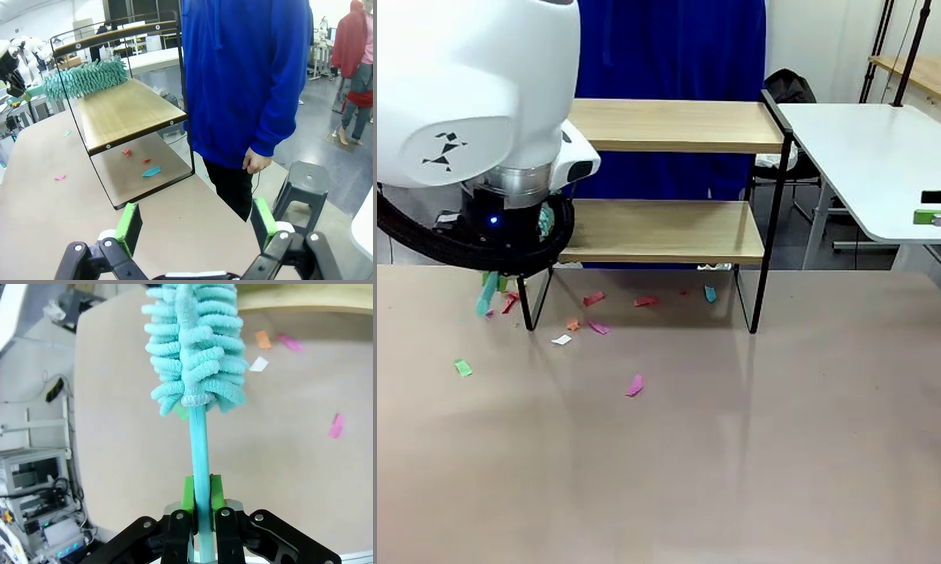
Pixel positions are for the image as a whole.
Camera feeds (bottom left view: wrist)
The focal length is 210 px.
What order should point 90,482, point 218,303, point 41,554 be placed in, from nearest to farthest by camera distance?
1. point 218,303
2. point 90,482
3. point 41,554

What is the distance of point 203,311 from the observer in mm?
119

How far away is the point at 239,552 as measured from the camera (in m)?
0.08

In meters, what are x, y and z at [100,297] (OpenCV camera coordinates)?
(-0.760, -1.121, 1.482)

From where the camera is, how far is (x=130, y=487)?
46.3 centimetres

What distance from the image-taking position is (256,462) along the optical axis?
354 mm

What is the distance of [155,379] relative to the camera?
0.41 m

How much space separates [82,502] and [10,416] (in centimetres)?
209.5

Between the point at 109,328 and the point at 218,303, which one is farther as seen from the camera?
the point at 109,328

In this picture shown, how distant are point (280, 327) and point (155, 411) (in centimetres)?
28.8

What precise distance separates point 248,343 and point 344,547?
0.44 meters

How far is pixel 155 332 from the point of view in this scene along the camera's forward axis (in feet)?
0.41

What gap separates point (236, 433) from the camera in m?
0.36

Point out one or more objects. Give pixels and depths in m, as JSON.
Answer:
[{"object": "teal duster", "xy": [196, 348], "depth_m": 0.119}]

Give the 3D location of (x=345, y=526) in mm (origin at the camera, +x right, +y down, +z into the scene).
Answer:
(298, 187, 291)

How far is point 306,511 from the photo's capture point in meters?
0.32

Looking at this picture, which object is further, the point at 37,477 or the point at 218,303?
the point at 37,477

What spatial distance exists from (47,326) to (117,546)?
9.199 feet
